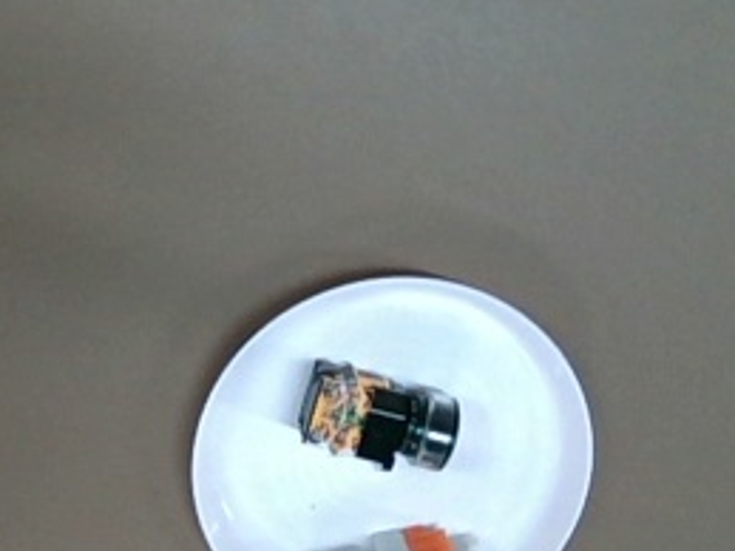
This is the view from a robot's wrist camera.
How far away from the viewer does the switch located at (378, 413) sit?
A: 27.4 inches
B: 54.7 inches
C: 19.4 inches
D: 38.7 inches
C: 19.4 inches
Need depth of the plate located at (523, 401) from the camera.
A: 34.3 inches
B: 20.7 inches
B: 20.7 inches
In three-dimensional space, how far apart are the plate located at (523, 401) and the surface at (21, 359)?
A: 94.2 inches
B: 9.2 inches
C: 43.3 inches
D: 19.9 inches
B: 9.2 inches
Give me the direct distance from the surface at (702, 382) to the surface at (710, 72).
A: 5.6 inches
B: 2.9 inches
A: 5.6 inches
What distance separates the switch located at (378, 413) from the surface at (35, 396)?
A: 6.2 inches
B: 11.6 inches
A: 6.2 inches
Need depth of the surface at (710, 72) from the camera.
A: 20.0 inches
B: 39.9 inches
A: 20.0 inches
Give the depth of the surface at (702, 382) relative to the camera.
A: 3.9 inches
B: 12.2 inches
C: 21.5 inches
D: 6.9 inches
C: 21.5 inches
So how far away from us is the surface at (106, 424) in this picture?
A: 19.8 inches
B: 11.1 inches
A: 19.8 inches
